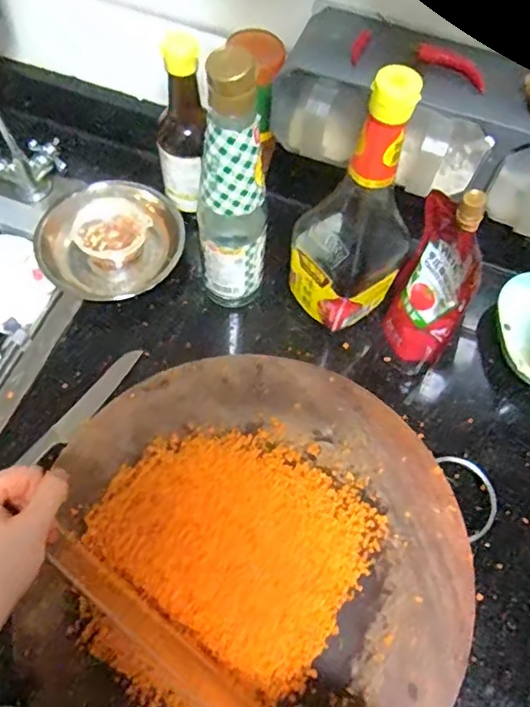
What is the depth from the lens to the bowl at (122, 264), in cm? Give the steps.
Opposite edges: (32, 241), (185, 241)
True size across the view ≈ 15.9 cm
Size in pixels = 185 - 32 = 153 px
Focal length ≈ 560 px
Distance from the camera = focal length × true size / size in pixels = 560 × 15.9 / 153 = 58.2 cm
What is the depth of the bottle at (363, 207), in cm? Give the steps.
Opposite edges: (422, 79), (300, 307)
True size across the view ≈ 21.1 cm
Size in pixels = √((422 - 300)² + (307 - 79)²) = 259 px
Distance from the camera = focal length × true size / size in pixels = 560 × 21.1 / 259 = 45.6 cm
